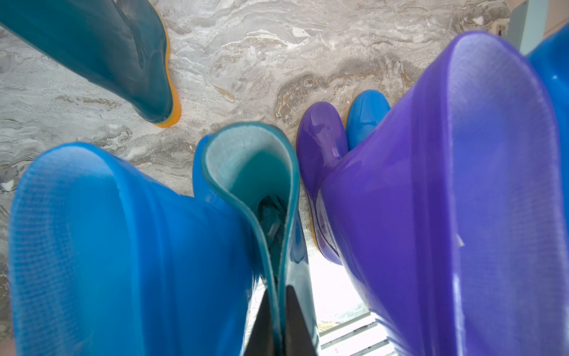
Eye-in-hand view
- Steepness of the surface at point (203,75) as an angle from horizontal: 0 deg
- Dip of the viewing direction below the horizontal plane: 81 deg
